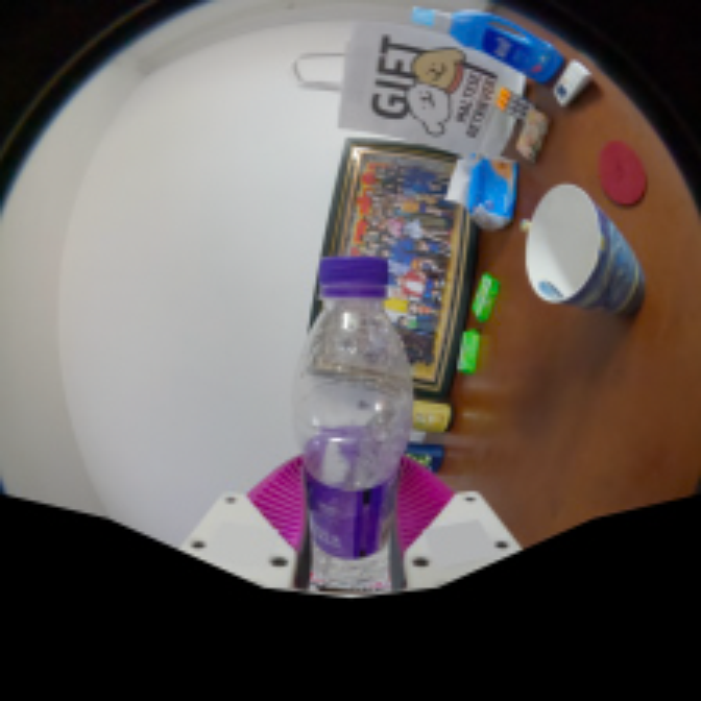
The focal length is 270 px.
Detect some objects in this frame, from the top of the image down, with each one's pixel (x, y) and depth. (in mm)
1. blue tissue pack: [492, 183]; 369 mm
2. framed group photo: [389, 201]; 569 mm
3. small green packet: [483, 301]; 451 mm
4. small green packet: [467, 358]; 491 mm
5. yellow can: [427, 417]; 531 mm

